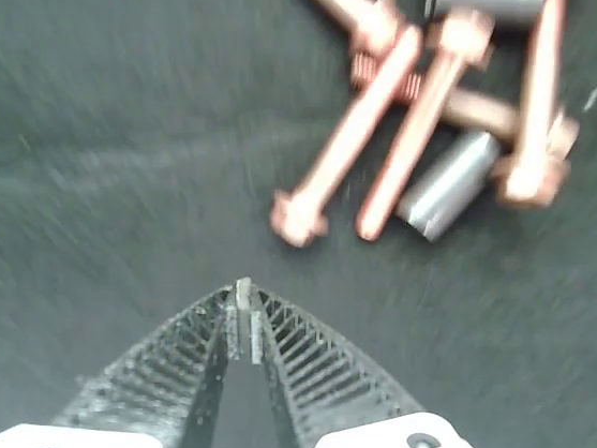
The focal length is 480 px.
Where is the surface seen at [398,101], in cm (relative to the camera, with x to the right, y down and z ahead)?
(3.7, -4.5, 17.7)

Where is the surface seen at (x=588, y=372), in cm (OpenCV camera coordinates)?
(10.8, 5.5, 18.1)

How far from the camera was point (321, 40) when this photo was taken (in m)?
0.182

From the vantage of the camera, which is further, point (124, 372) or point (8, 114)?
point (8, 114)

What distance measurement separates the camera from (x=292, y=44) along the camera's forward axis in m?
0.182

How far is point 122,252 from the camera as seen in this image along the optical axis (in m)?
0.188

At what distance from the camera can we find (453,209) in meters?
0.170

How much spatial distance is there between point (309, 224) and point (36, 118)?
11.5 cm

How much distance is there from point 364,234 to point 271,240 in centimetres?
3.6

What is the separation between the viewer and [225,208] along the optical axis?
0.609 ft

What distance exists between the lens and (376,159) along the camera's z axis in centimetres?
18.2

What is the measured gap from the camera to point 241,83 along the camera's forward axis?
0.184 meters

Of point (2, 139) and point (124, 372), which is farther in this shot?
point (2, 139)

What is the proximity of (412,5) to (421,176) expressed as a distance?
6.3cm

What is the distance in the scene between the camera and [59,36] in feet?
0.615

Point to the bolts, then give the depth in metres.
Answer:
[409,144], 0.167 metres

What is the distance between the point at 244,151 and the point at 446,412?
0.124 m
